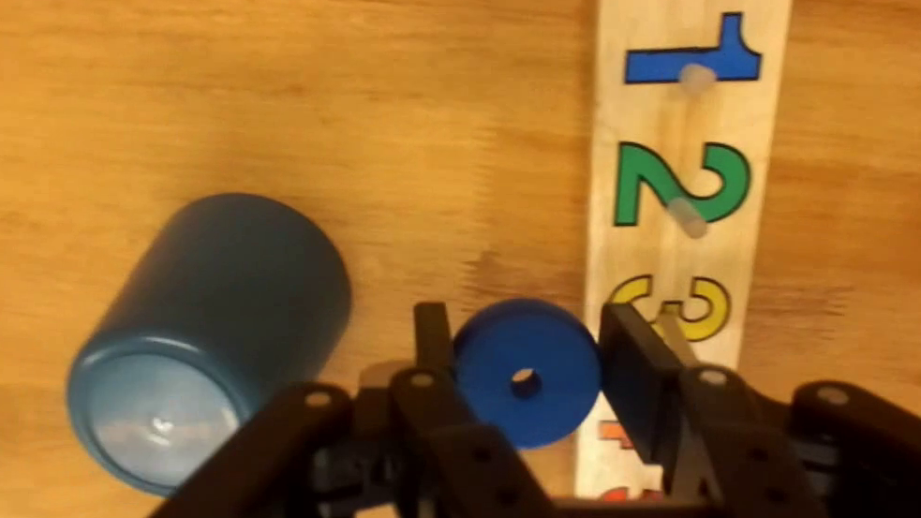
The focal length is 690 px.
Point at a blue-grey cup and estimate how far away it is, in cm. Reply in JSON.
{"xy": [212, 297], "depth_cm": 19.2}
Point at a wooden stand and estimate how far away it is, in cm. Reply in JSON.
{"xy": [671, 120], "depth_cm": 22.0}
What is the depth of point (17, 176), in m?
0.25
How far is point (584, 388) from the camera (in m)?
0.16
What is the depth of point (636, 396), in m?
0.15
